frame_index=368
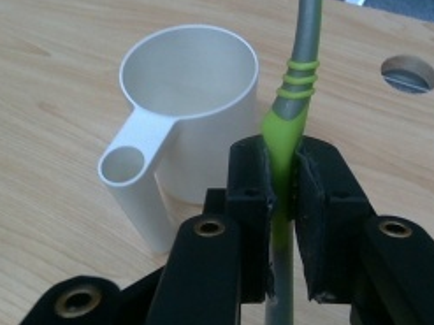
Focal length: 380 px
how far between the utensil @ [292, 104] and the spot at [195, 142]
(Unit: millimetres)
Approx. 116 mm
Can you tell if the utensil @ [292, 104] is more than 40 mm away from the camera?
Yes
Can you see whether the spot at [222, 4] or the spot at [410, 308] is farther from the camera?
The spot at [222, 4]
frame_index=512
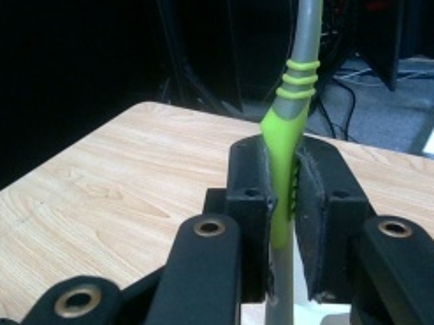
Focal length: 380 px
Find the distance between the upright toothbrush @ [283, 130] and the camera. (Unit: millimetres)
Approx. 96 mm
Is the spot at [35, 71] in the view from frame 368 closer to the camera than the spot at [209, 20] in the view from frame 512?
Yes
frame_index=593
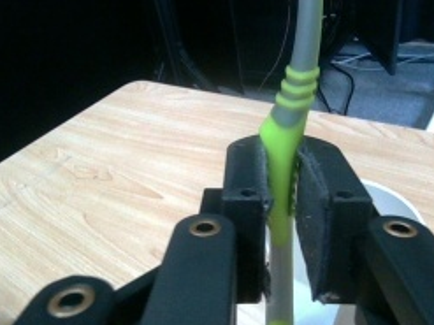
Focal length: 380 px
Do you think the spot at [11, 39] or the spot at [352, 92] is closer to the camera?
The spot at [11, 39]
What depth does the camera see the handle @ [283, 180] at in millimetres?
Approx. 99 mm
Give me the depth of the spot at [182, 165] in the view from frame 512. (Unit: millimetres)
Approx. 474 mm
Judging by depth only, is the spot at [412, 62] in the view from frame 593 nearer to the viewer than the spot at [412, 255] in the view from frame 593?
No
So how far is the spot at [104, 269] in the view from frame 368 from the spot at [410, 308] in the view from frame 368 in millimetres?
Approx. 226 mm
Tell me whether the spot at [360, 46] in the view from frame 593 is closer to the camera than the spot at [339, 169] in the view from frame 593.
No
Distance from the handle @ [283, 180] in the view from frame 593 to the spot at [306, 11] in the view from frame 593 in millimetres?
Approx. 42 mm
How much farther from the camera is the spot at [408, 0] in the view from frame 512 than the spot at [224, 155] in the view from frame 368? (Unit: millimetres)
1685 mm
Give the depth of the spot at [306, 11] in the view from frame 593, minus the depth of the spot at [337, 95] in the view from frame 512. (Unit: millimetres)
-1795 mm
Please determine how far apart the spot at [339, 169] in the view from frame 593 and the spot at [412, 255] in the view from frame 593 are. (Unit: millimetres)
Approx. 28 mm
